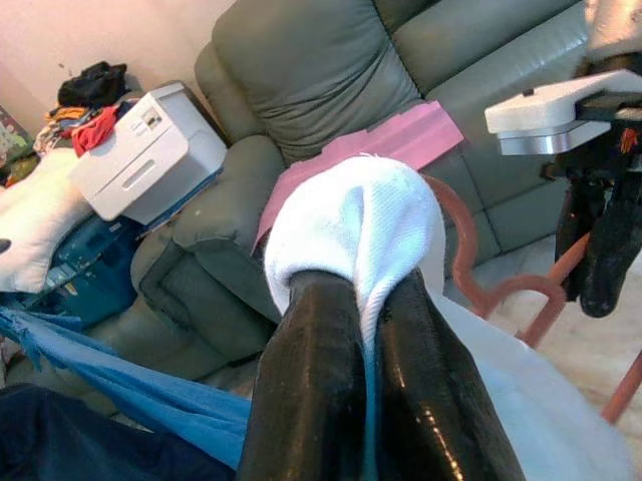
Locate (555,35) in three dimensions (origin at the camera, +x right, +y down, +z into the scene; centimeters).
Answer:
(50.1, -44.2, 87.9)

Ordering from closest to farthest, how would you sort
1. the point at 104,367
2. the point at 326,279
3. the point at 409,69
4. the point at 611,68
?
the point at 326,279 → the point at 611,68 → the point at 104,367 → the point at 409,69

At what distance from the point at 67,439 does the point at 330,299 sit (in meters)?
0.69

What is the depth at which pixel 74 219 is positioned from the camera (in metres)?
1.17

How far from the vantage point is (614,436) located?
0.15 meters

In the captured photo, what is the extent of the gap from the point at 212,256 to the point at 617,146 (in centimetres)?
96.1

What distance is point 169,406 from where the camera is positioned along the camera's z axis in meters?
0.65

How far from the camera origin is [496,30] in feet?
3.09

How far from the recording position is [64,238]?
1141 mm

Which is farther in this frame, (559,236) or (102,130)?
(102,130)

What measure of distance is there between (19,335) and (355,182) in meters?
0.74

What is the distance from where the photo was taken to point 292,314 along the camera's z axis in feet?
0.24

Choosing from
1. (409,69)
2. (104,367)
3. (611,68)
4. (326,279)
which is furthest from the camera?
(409,69)

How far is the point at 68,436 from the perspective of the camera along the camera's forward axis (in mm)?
585

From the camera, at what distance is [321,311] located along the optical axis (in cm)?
6.8

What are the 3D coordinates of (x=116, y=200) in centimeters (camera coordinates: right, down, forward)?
(-58.1, -10.7, 113.8)

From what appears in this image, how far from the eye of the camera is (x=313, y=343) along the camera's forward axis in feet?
0.21

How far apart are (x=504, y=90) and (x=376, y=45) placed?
1.185 ft

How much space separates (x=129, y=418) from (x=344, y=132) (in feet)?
2.88

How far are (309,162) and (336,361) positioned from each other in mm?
1129

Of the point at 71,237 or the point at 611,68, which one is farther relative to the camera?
the point at 71,237

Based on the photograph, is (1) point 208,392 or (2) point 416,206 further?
(1) point 208,392

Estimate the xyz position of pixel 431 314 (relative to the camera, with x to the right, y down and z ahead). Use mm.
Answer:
(18, 13, 70)
